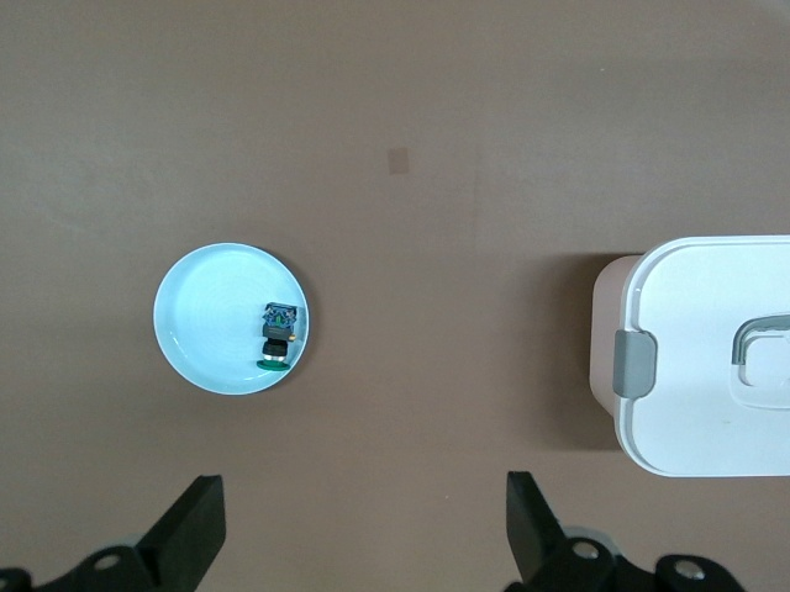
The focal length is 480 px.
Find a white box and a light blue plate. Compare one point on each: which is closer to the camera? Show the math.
White box: at (702, 357), depth ≈ 44.4 cm
Light blue plate: at (209, 357), depth ≈ 58.7 cm
Comparison: 44.4 < 58.7
Closer: white box
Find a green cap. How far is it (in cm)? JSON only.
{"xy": [279, 334], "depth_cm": 56.1}
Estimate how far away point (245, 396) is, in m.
0.597
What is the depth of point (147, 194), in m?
0.563
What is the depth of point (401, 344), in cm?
59.3
